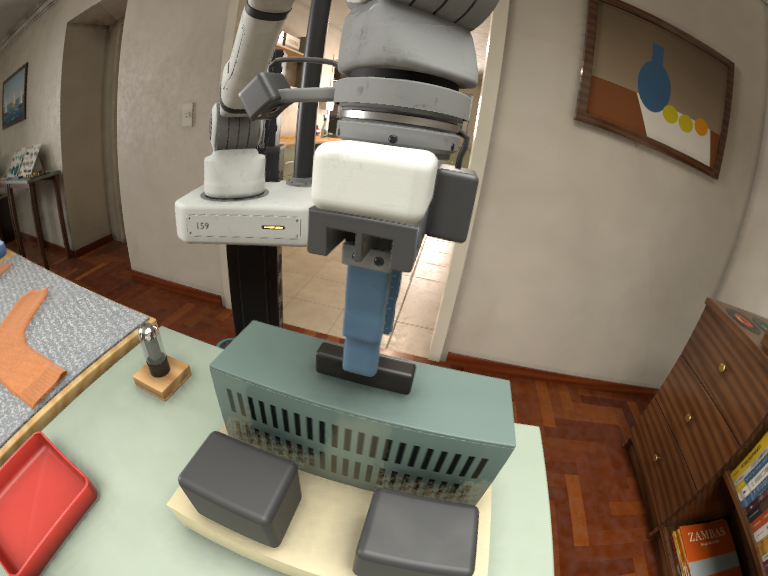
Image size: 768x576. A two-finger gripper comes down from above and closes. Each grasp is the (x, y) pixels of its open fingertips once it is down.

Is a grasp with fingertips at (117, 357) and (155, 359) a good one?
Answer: No

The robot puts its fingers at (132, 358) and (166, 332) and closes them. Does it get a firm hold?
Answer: Yes

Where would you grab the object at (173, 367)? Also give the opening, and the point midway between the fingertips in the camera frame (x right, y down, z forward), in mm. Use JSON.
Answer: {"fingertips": [[133, 347], [172, 347]], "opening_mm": 56, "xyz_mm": [-285, 74, 343]}

